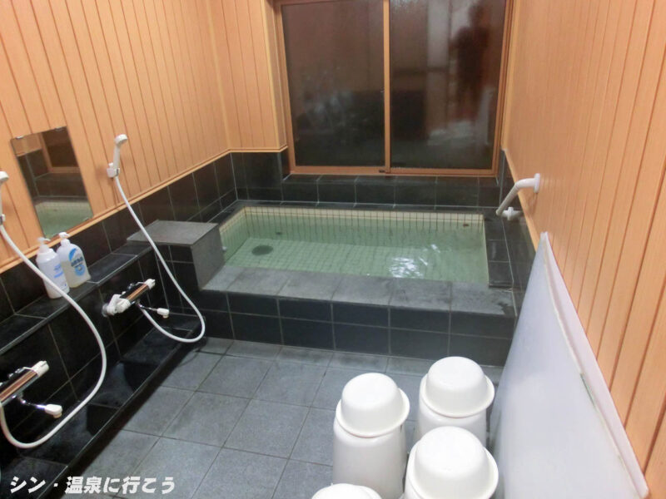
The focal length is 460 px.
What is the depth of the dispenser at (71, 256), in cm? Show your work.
Endpoints: (61, 232), (80, 285)
True span ≈ 28.0 cm
Apparent span = sqrt((80 - 61)^2 + (285 - 232)^2) = 56 px
Depth = focal length * true span / apparent span = 460 * 28.0 / 56 = 230.0 cm
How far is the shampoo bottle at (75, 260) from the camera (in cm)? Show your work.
Endpoints: (61, 232), (80, 285)
True span ≈ 27.9 cm
Apparent span = sqrt((80 - 61)^2 + (285 - 232)^2) = 56 px
Depth = focal length * true span / apparent span = 460 * 27.9 / 56 = 229.2 cm
